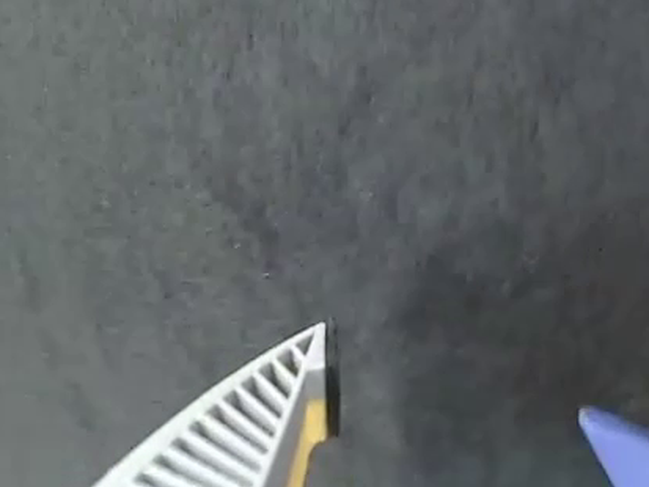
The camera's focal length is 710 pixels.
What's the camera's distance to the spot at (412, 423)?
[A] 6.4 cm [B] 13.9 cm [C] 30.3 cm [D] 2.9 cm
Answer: [B] 13.9 cm
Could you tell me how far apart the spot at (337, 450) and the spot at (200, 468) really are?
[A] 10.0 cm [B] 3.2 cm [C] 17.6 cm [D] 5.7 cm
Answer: [D] 5.7 cm
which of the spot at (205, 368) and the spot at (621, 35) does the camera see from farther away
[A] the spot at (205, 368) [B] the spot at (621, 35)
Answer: [A] the spot at (205, 368)
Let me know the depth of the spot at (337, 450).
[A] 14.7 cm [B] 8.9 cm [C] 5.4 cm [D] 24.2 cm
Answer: [A] 14.7 cm
